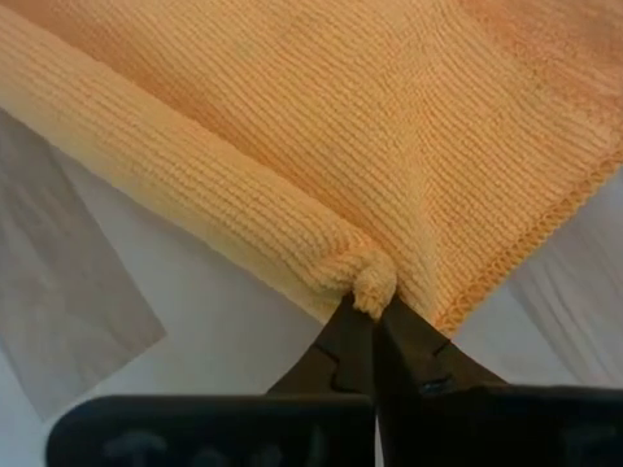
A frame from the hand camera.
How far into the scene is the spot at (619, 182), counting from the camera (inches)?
I'd estimate 4.6 inches.

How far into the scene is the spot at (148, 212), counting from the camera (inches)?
I'd estimate 5.0 inches.

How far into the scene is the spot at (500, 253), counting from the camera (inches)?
I'd estimate 4.5 inches.

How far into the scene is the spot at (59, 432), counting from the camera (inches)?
I'd estimate 1.4 inches.

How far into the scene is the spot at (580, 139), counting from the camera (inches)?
I'd estimate 4.6 inches.

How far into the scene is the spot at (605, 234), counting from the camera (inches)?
I'd estimate 4.5 inches.

